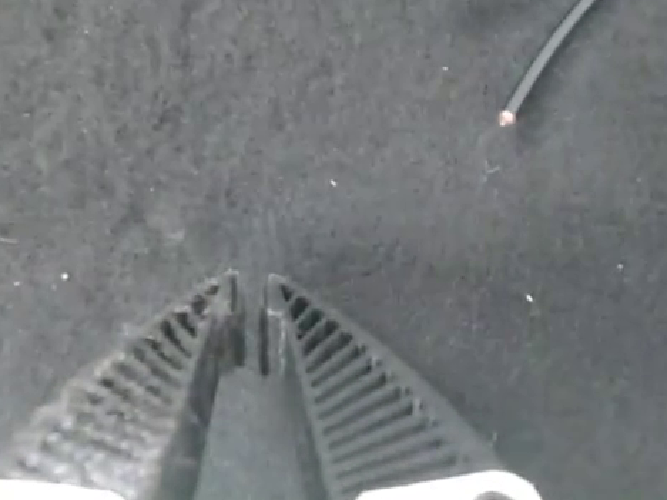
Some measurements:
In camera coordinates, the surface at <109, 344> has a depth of 13.6 cm.
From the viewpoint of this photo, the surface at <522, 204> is 13.8 cm away.
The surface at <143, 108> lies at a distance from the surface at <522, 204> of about 8.3 cm.
